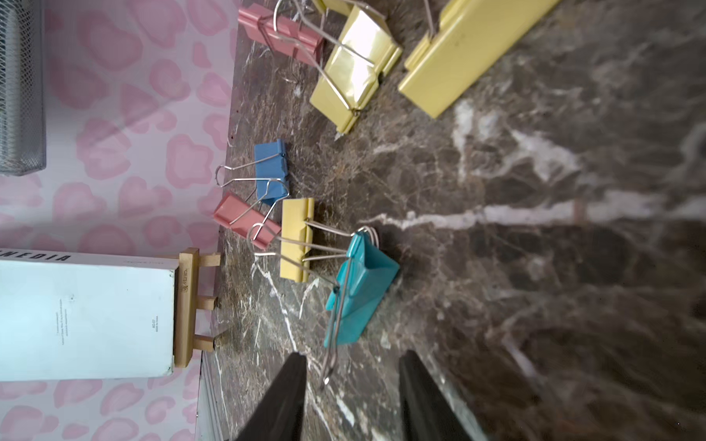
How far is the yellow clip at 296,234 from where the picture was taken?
Somewhere near 16.7 centimetres.
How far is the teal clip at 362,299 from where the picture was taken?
Somewhere near 11.7 centimetres.
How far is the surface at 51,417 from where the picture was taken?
Somewhere near 45.0 centimetres.
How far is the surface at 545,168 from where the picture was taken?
Somewhere near 7.5 centimetres.
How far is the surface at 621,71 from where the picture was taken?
Somewhere near 6.4 centimetres.
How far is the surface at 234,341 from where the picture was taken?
Somewhere near 35.5 centimetres.
